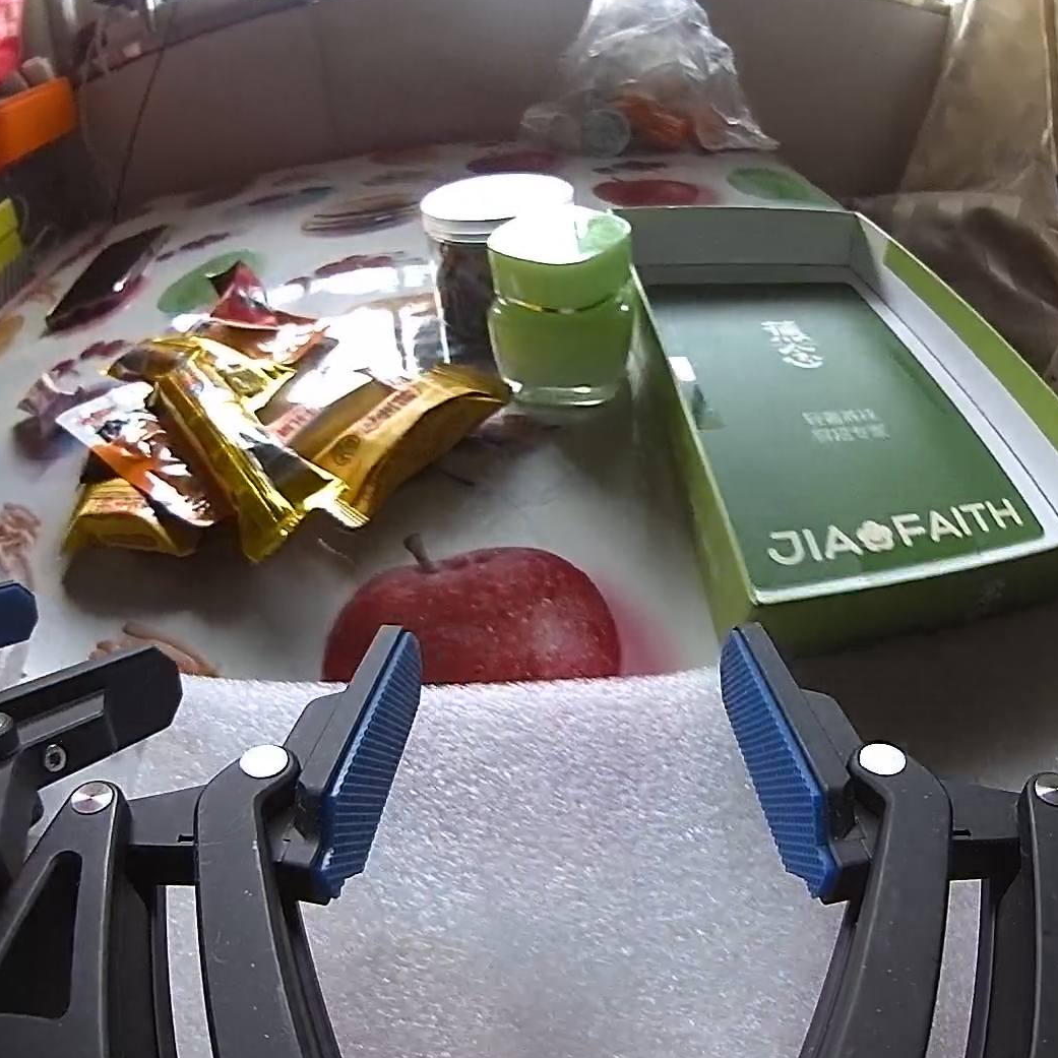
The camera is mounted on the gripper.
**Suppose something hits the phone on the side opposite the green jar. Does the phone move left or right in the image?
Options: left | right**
right

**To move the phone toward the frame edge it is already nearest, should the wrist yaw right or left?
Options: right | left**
right

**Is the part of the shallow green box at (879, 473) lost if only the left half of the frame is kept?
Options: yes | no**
yes

